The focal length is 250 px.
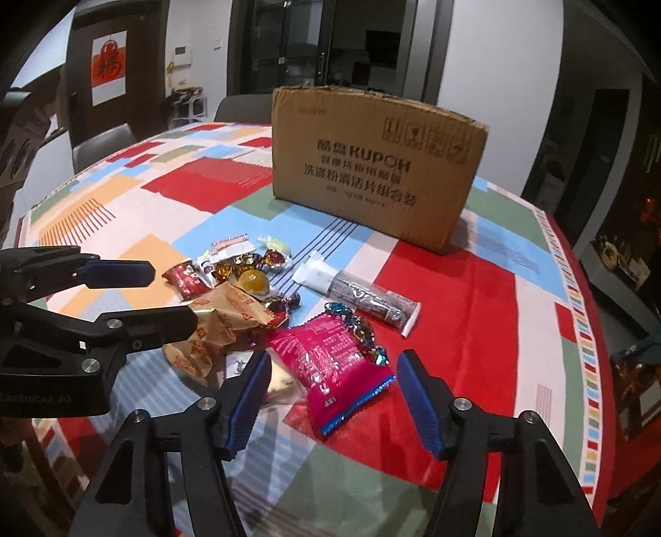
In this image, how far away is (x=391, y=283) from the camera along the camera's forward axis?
234 mm

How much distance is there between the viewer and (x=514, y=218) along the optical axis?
1.314 ft

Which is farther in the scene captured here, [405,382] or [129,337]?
[405,382]

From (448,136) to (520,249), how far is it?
0.243 meters

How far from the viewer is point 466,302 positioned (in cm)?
22.6

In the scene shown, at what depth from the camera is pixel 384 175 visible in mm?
240

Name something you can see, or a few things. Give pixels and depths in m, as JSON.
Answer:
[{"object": "pink pack", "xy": [330, 364], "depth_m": 0.141}]

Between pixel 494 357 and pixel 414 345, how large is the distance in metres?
0.078

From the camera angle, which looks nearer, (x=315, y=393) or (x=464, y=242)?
(x=315, y=393)

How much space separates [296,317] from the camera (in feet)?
0.650

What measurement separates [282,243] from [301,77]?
3376 mm

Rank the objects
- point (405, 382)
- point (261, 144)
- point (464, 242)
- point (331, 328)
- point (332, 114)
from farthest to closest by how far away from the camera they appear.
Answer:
point (261, 144) → point (464, 242) → point (332, 114) → point (331, 328) → point (405, 382)

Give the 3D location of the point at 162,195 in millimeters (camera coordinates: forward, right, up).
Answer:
(332, -282, 147)

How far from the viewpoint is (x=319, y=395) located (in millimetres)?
133

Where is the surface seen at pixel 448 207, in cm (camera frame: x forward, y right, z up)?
(22.9, 11.5, 7.8)

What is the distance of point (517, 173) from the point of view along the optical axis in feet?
3.297

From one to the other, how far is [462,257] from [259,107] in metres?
0.912

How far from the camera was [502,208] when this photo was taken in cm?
42.4
